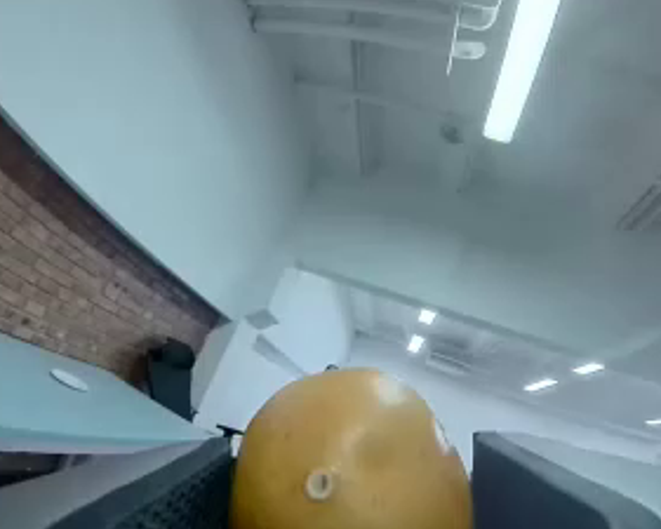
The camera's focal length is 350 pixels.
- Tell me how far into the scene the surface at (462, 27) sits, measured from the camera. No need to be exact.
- The depth is 1.4 metres.
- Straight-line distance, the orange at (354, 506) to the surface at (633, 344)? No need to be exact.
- roughly 3.4 metres
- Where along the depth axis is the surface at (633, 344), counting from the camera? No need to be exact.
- 2.3 metres from the camera.
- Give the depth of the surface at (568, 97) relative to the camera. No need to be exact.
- Its depth is about 2.0 metres.
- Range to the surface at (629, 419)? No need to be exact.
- Roughly 5.4 metres.
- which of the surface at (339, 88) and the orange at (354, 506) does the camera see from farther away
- I think the surface at (339, 88).
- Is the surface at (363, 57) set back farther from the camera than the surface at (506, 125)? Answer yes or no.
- Yes
